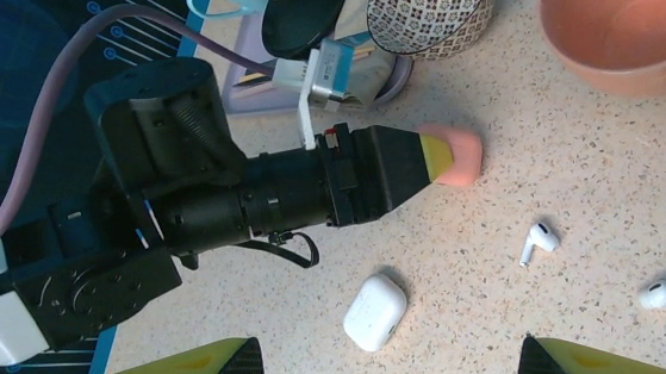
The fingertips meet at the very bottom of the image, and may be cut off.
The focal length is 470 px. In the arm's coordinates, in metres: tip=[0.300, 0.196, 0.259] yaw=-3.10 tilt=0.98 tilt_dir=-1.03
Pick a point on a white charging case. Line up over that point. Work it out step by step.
White charging case: at (375, 310)
Where the gripper would land: (630, 360)
Gap right in the picture: about -0.178 m
Gap up in the picture: about 0.041 m
Picture right, in the arm's axes = (cos(yaw), sin(yaw)) = (cos(-3.10), sin(-3.10)) = (-0.999, -0.042)
Picture up, in the arm's axes = (-sin(yaw), cos(yaw)) = (0.042, -0.999)
Move = gap right * picture right + gap up * picture up = -0.178 * (-0.999, -0.042) + 0.041 * (0.042, -0.999) = (0.180, -0.033) m
Goal = tip + move = (0.300, 0.196) + (0.180, -0.033) = (0.480, 0.163) m
Distance to move = sqrt(0.180^2 + (-0.033)^2) = 0.183 m
Lined up to begin with (within 0.02 m)? 0.183 >= 0.02, so no
